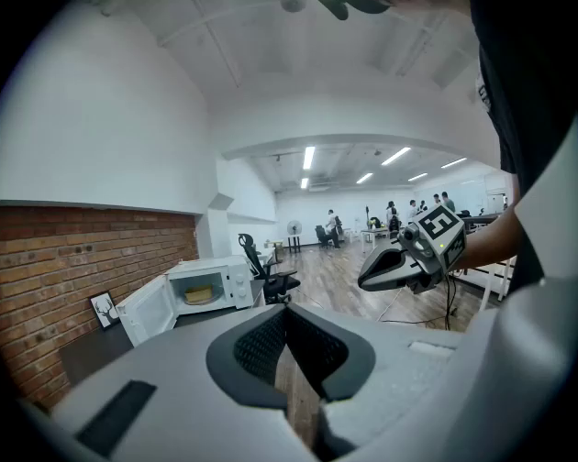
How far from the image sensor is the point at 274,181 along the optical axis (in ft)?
16.483

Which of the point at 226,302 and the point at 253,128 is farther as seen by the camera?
the point at 253,128

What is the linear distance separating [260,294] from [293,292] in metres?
1.478

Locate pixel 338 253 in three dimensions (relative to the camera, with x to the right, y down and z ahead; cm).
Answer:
(168.6, 77.1, 458.3)

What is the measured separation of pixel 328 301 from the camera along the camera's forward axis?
1.909m

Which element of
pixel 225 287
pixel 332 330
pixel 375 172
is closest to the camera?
pixel 332 330

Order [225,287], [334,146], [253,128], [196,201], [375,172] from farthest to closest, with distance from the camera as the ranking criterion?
[375,172], [334,146], [253,128], [196,201], [225,287]

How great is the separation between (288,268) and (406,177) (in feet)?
17.740

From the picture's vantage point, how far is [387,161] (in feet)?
11.846

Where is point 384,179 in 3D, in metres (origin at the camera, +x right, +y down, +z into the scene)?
(3.651, -1.985, 4.523)

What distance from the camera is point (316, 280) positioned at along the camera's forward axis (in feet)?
8.872

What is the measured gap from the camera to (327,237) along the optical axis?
16.741 feet

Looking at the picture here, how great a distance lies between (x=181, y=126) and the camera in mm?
960

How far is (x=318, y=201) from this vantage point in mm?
5132

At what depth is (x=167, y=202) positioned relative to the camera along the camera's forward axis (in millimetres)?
884

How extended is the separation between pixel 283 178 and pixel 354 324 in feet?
17.037

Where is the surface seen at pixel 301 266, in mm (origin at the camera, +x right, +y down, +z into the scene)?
(344, 980, 3757)

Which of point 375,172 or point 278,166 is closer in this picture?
point 278,166

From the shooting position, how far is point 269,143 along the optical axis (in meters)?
1.432

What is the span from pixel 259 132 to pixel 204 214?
1.133 m

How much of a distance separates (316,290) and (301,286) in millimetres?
345

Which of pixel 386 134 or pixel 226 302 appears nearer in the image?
pixel 226 302

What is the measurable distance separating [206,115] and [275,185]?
382.4 centimetres
